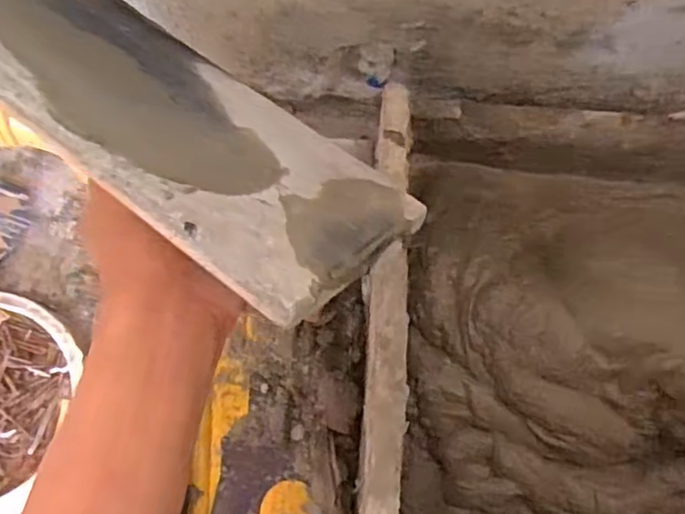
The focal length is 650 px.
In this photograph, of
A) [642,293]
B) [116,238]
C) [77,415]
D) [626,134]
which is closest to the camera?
[77,415]

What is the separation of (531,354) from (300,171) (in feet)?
0.964

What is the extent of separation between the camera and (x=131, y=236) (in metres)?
0.311

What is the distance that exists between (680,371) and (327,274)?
0.336m

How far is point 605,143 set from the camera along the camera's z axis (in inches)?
22.43

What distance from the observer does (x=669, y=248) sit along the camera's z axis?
0.603 metres

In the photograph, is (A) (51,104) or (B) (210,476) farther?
(B) (210,476)

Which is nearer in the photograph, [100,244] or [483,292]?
[100,244]

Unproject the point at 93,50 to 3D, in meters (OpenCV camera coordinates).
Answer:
(-0.124, -0.101, 0.332)

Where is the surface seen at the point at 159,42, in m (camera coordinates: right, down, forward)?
(-0.103, -0.119, 0.375)

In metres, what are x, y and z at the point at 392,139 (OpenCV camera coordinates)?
(0.039, -0.089, 0.511)

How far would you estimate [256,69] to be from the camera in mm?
617

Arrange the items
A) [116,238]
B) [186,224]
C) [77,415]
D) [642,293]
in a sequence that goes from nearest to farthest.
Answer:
[186,224]
[77,415]
[116,238]
[642,293]

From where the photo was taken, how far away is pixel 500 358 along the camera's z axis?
53.5cm

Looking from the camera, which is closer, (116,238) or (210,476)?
(116,238)

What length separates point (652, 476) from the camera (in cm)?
53.5

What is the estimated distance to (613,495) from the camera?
0.514 meters

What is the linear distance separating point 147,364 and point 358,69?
0.404 m

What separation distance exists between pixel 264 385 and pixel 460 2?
35.9cm

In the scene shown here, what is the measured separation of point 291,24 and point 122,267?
330mm

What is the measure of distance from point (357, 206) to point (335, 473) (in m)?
0.323

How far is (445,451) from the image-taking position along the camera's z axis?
1.735 ft

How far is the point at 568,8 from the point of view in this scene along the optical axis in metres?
0.518
